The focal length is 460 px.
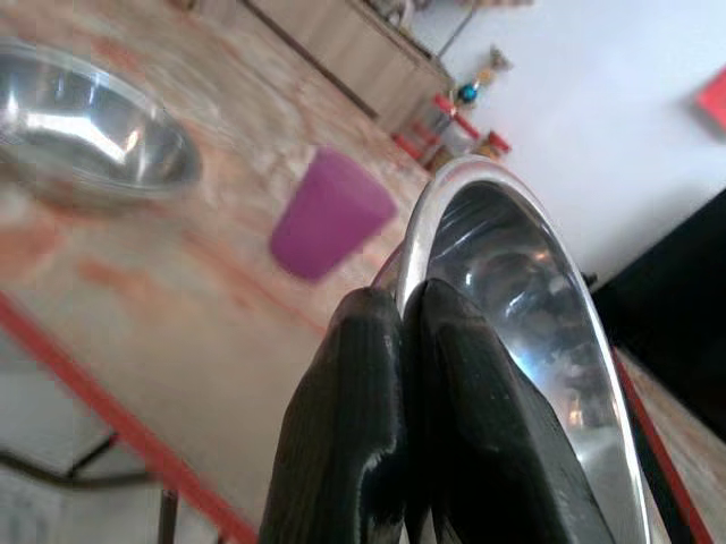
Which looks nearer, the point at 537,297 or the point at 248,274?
the point at 537,297

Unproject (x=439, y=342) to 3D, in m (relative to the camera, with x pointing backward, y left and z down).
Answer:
(-0.071, -0.011, 0.011)

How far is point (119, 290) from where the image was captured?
23.4 centimetres

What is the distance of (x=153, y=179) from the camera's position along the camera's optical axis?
0.934 ft

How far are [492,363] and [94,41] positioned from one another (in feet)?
1.70

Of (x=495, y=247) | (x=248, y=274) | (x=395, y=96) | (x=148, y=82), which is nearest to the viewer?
(x=495, y=247)

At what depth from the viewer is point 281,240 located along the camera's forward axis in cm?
34.4

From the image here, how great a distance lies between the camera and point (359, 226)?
325mm

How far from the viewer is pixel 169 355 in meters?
0.23

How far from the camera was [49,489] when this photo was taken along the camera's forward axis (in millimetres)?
821

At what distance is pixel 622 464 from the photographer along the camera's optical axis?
0.18m

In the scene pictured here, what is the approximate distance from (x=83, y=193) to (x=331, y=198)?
5.76 inches

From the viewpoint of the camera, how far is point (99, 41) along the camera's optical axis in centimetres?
44.2

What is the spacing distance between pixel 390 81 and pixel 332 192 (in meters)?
0.90

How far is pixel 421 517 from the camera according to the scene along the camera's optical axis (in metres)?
0.07

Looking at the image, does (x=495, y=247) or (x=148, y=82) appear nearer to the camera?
(x=495, y=247)

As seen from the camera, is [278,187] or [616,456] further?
[278,187]

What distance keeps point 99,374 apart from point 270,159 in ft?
1.18

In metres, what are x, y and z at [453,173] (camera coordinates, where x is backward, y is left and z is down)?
(-0.131, -0.025, -0.028)

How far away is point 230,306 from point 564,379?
7.49 inches

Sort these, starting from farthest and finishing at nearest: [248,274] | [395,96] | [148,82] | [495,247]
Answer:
[395,96] → [148,82] → [248,274] → [495,247]

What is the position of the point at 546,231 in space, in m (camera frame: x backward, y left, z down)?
(-0.184, -0.072, -0.016)

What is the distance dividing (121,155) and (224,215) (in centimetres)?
8.3
